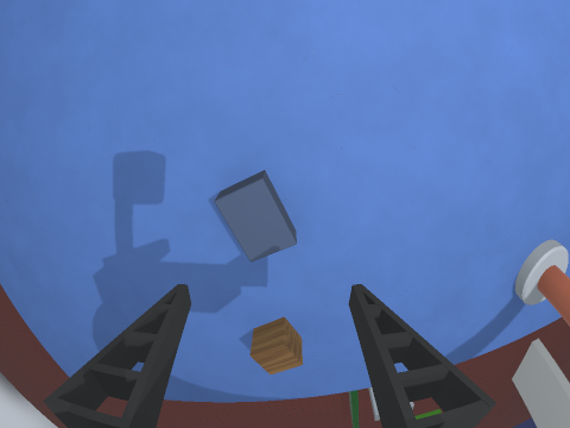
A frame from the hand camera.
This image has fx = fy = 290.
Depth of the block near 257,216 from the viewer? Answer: about 21.7 centimetres
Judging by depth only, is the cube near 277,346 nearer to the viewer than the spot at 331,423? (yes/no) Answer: yes
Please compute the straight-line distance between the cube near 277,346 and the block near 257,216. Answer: about 13.1 centimetres
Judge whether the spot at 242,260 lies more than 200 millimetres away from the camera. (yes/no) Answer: yes
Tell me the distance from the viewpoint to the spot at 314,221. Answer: about 24.6 centimetres
